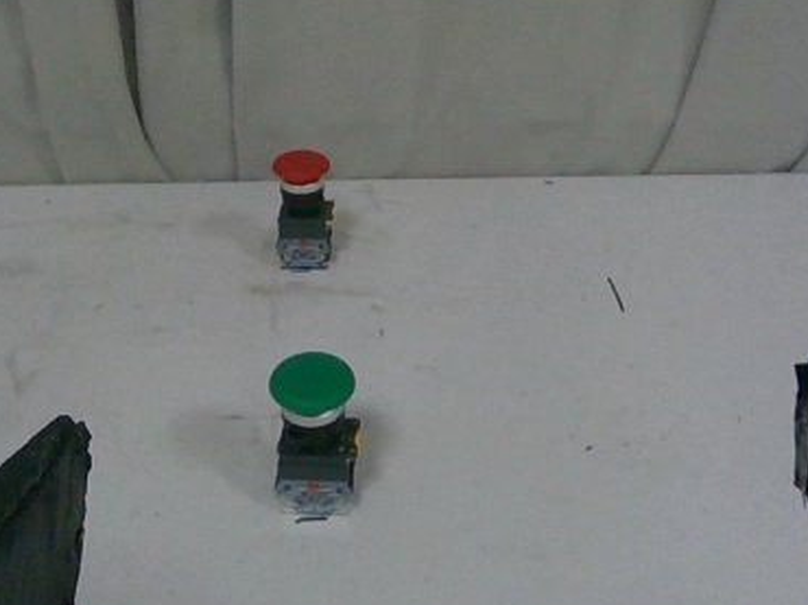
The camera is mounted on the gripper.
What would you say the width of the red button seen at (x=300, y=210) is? In reality, the red button seen at (x=300, y=210) is 3 centimeters wide.
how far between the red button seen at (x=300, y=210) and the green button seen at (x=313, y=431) The Euclidean distance from the red button seen at (x=300, y=210) to the green button seen at (x=313, y=431) measures 21 centimeters.
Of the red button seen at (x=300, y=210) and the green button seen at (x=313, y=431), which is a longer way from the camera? Of the red button seen at (x=300, y=210) and the green button seen at (x=313, y=431), the one with the larger depth is the red button.
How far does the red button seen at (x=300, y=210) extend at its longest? The physical length of the red button seen at (x=300, y=210) comes to roughly 8 centimeters.
